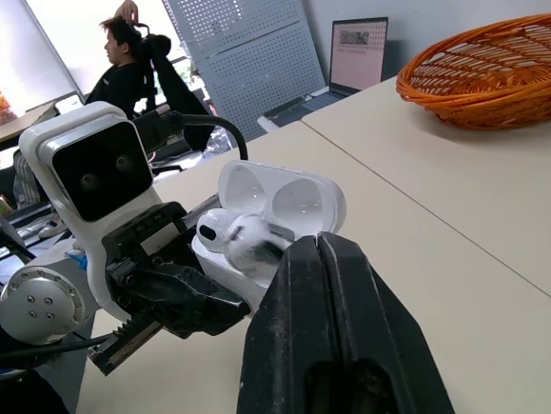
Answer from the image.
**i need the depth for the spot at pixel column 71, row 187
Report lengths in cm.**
17.1

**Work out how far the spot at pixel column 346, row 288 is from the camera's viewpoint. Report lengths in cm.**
6.8

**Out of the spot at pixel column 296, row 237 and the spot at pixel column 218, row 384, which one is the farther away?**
spot at pixel column 218, row 384

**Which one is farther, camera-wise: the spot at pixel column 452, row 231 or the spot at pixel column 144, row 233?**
spot at pixel column 452, row 231

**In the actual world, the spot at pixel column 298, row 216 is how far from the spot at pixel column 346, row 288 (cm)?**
6.2

